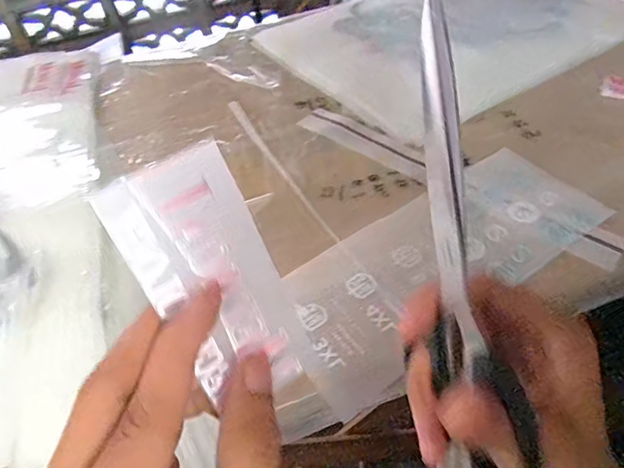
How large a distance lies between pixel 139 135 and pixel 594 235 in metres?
0.44

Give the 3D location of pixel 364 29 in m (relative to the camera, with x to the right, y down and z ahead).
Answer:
(0.073, -0.282, 0.650)

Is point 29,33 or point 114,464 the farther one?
point 29,33

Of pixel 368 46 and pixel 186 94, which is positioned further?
pixel 368 46

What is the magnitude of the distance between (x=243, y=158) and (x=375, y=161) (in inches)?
5.16

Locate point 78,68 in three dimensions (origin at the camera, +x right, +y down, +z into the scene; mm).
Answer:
(-307, -218, 619)

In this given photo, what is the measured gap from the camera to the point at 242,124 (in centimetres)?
51.0

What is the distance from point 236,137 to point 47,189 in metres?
0.19

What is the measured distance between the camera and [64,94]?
56.7cm

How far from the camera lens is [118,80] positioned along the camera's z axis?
0.59 meters

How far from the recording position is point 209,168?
0.506 feet

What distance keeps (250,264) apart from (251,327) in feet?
0.07

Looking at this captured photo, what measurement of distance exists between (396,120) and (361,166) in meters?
0.07

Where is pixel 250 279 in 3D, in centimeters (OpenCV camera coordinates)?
(-2.2, 1.6, 16.6)

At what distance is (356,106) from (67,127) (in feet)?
1.05

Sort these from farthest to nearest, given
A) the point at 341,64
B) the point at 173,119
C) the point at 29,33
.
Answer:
1. the point at 29,33
2. the point at 341,64
3. the point at 173,119

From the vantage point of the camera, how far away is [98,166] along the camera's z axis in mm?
473

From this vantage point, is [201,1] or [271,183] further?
[201,1]

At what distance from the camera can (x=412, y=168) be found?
0.44 m

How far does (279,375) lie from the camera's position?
1.039 feet

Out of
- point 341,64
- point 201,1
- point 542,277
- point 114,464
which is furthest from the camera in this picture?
point 201,1

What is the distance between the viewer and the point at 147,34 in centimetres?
219.9

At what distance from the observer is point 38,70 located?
0.61 m
